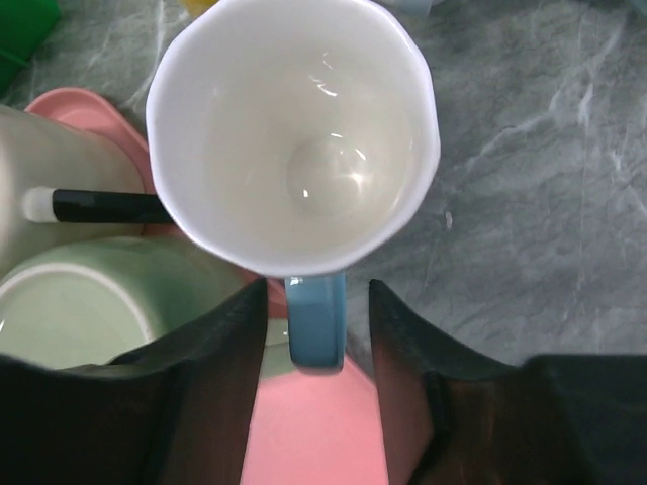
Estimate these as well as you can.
If the image were mistakenly rotated 180 degrees, which side of centre would the green mug at [71, 303] land on, right or left? -> right
If the green mug at [71, 303] swapped spots with whatever lies at the centre of the frame, would the centre item head left or right? -> left
